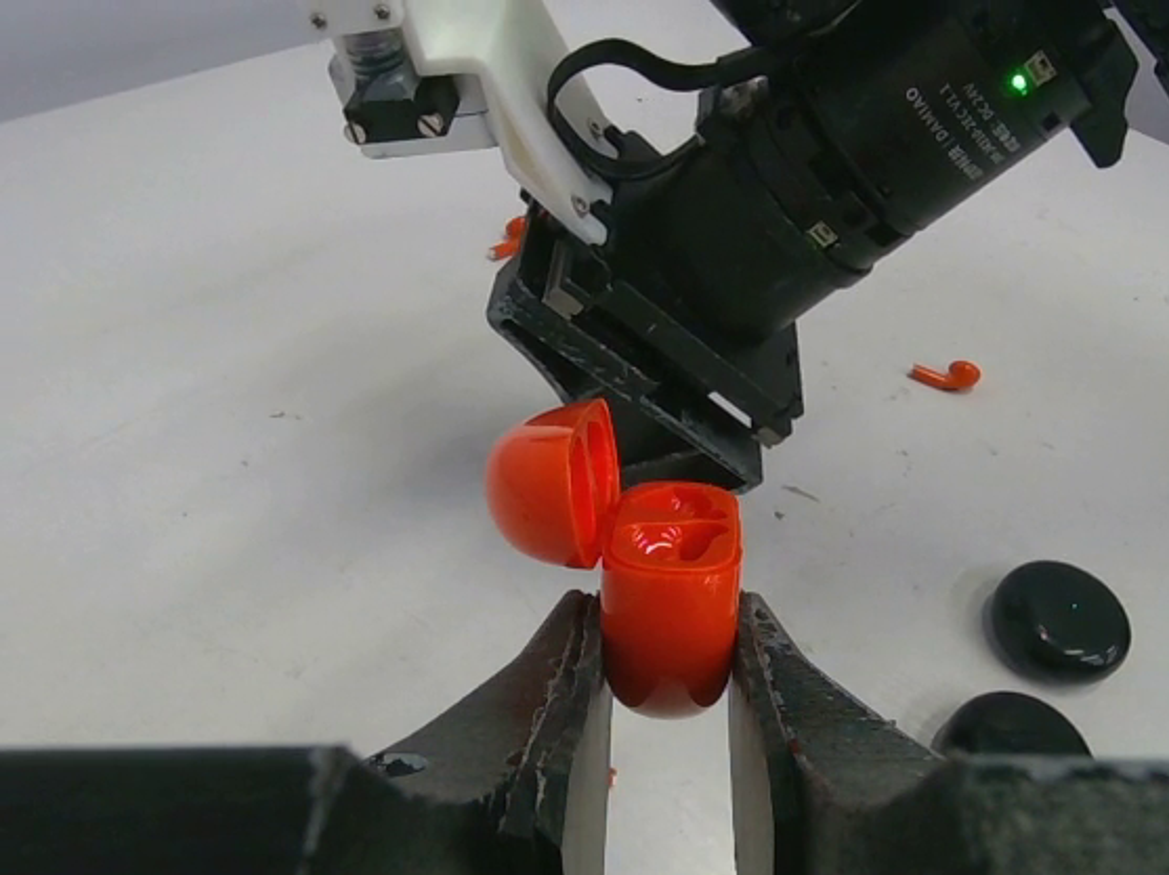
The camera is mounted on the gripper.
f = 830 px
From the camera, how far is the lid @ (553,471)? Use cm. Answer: 11.6
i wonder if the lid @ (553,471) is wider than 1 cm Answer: yes
